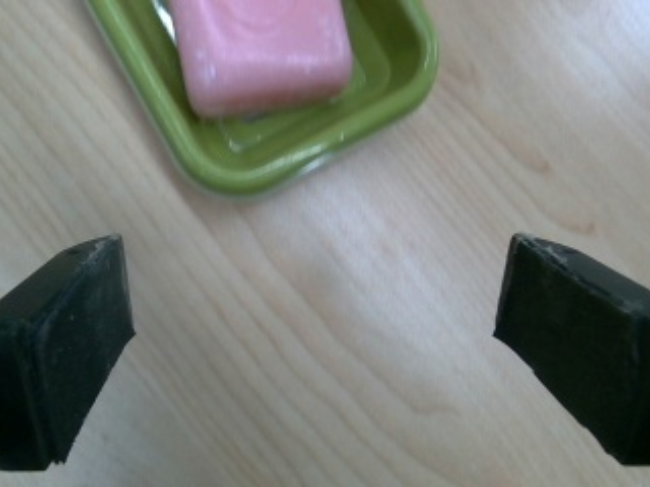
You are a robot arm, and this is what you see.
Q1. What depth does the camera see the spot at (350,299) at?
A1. Approximately 176 mm.

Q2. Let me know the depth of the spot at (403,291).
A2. The camera is 180 mm from the spot at (403,291).

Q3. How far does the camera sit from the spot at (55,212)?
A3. The spot at (55,212) sits about 157 mm away.

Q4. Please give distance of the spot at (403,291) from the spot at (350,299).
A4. roughly 22 mm

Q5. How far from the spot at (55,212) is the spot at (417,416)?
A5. Just about 161 mm.

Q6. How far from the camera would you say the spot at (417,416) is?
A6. About 180 mm from the camera.

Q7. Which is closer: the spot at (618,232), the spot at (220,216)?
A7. Going with the spot at (220,216).

